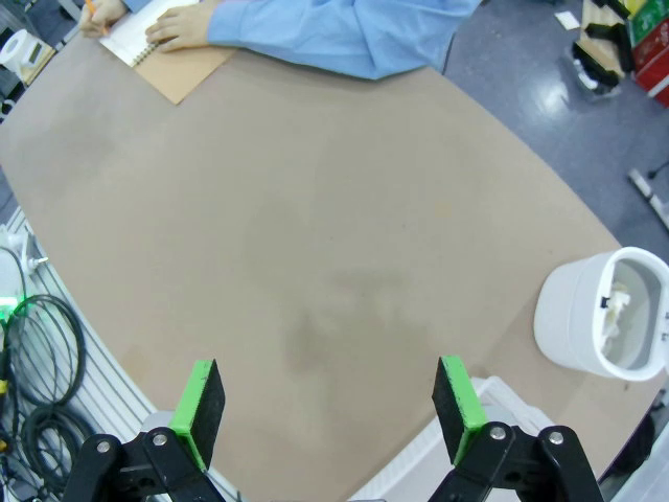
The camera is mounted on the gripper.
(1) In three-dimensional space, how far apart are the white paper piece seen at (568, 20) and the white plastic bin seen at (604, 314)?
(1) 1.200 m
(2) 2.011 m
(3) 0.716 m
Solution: 2
